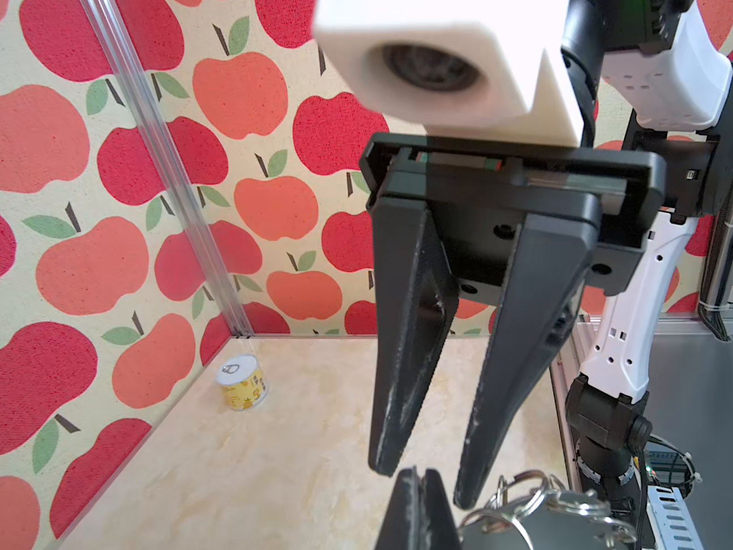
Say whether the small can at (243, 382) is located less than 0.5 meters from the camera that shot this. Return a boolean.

false

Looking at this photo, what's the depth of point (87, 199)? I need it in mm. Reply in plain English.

The distance between the lens and point (87, 199) is 708 millimeters.

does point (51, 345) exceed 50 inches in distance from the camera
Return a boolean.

false

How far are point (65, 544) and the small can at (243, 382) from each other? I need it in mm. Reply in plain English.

The segment joining point (65, 544) and the small can at (243, 382) has a length of 293 millimeters.

